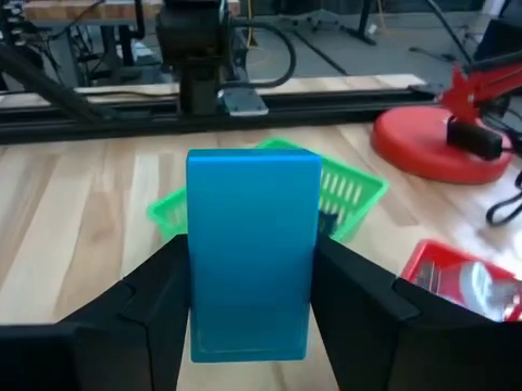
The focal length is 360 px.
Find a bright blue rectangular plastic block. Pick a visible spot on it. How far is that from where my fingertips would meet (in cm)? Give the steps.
Where the fingertips would meet: pixel (258, 255), depth ≈ 10.9 cm
Bright blue rectangular plastic block: pixel (253, 186), depth ≈ 9.5 cm
Ahead = object depth − fingertip depth = 9.5 − 10.9 = -1.4 cm
Right of the fingertips ≈ -0.3 cm
Down from the fingertips ≈ -2.1 cm
Straight-line distance = √(ahead² + right² + down²) = √((-1.4)² + (-0.3)² + (-2.1)²) = 2.5 cm
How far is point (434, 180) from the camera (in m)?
0.375
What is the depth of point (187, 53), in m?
0.402
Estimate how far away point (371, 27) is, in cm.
422.9
